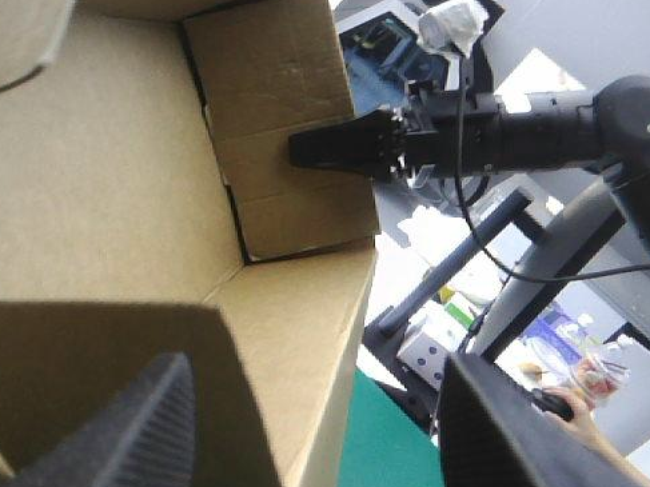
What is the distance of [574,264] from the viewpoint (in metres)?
0.850

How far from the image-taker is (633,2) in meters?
3.749

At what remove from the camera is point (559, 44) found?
392.1 centimetres

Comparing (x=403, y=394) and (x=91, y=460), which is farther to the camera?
(x=403, y=394)

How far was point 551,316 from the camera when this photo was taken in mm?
1639

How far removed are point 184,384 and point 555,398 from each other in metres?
1.436

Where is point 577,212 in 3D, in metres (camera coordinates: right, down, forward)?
(0.374, -0.046, 0.988)

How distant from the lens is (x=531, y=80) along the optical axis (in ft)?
13.163

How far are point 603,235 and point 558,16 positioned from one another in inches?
137.69

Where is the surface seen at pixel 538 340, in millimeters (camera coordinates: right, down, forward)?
(508, 232, 1591)

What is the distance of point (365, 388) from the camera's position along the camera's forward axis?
33.31 inches

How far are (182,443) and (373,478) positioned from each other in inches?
25.78

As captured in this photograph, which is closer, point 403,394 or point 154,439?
point 154,439

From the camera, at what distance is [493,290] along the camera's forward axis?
1.526 m

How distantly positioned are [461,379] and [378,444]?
70.2 cm

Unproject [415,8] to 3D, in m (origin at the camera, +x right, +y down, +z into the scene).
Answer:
(0.576, -1.497, 4.187)

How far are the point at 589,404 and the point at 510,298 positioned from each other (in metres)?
0.728

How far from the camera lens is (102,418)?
9.2 centimetres

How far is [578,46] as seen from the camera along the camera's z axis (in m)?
3.887
